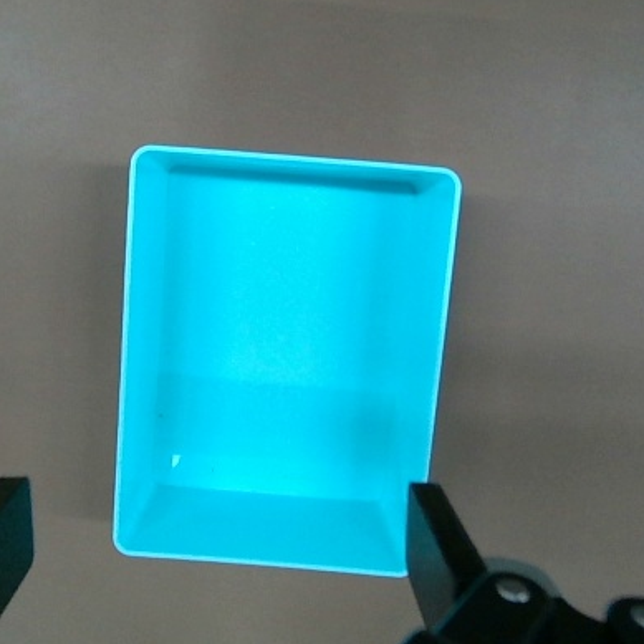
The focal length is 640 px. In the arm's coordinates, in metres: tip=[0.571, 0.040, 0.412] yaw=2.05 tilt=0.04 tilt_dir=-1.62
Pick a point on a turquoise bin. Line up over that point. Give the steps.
Turquoise bin: pixel (287, 285)
Where the gripper would land: (267, 284)
Offset right in the picture: about 0.017 m
Offset up in the picture: about -0.001 m
Picture right, in the arm's axes = (cos(yaw), sin(yaw)) = (cos(2.05), sin(2.05)) = (-0.461, 0.887)
Picture up, in the arm's axes = (-sin(yaw), cos(yaw)) = (-0.887, -0.461)
Move = offset right * picture right + offset up * picture up = 0.017 * (-0.461, 0.887) + (-0.001) * (-0.887, -0.461) = (-0.007, 0.016) m
Target = tip + move = (0.571, 0.040) + (-0.007, 0.016) = (0.564, 0.056) m
Distance to move = sqrt((-0.007)^2 + 0.016^2) = 0.017 m
Already lined up (within 0.02 m)? 0.017 < 0.02, so yes
